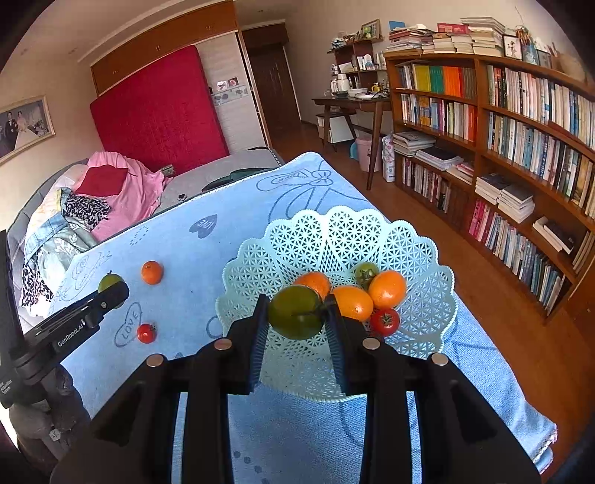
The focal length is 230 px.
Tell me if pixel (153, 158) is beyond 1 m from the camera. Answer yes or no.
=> Yes
